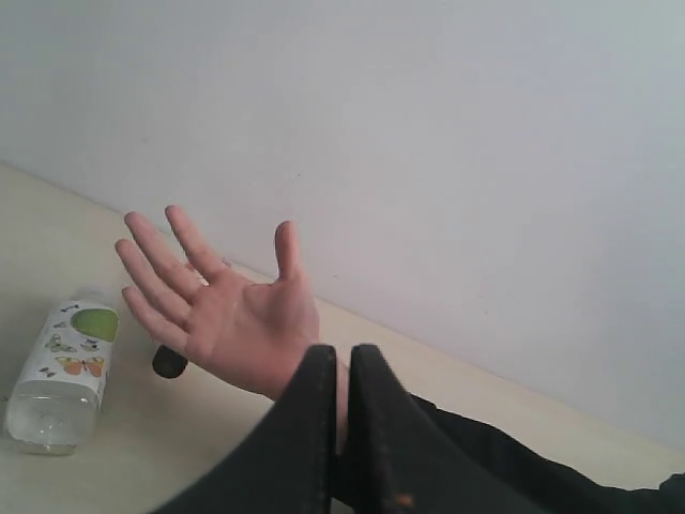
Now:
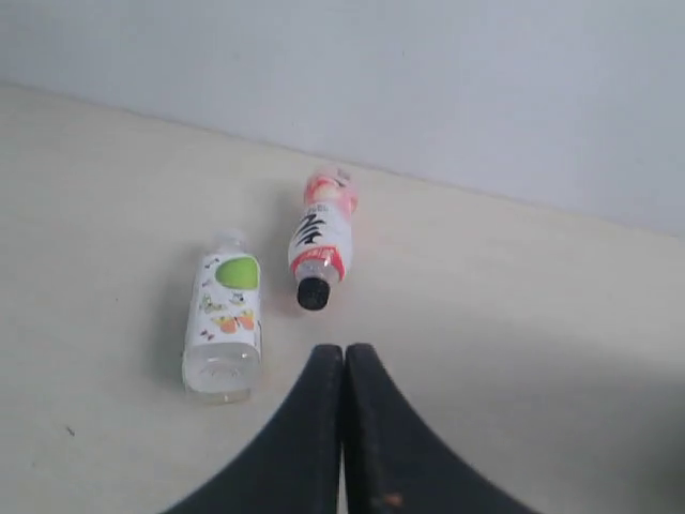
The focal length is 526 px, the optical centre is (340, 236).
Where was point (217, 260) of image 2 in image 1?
[77, 307]
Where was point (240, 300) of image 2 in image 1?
[92, 347]
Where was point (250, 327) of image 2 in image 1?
[97, 374]
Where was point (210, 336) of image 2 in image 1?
[50, 374]
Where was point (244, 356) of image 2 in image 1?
[83, 400]
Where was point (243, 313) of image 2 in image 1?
[93, 359]
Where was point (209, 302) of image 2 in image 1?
[57, 342]
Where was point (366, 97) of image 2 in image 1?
[260, 199]
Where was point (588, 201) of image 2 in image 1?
[434, 329]
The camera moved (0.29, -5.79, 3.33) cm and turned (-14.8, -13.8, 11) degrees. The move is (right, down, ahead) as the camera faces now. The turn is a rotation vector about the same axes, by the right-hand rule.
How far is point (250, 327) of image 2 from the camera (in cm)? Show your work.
In image 1: (97, 374)
Lens distortion: small
With the camera's turn undone = (97, 374) rotated by (14.8, 13.8, -11) degrees = (258, 258)
Shift in y = 258 - 327 = -69 px
Pixels from centre = 258 - 236 = 22 px
Depth = (focal length * move down - pixels from centre * move ahead) / shift = (526 * (-5.79) - 22 * 3.33) / (-69) = (-3045.54 - 73.26) / (-69) = -3118.8 / (-69) = 45.2 cm
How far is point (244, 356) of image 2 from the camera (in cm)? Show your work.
In image 1: (83, 400)
Lens distortion: small
With the camera's turn undone = (83, 400) rotated by (14.8, 13.8, -11) degrees = (253, 281)
Shift in y = 281 - 356 = -75 px
Pixels from centre = 281 - 236 = 45 px
Depth = (focal length * move down - pixels from centre * move ahead) / shift = (526 * (-5.79) - 45 * 3.33) / (-75) = (-3045.54 - 149.85) / (-75) = -3195.39 / (-75) = 42.6 cm
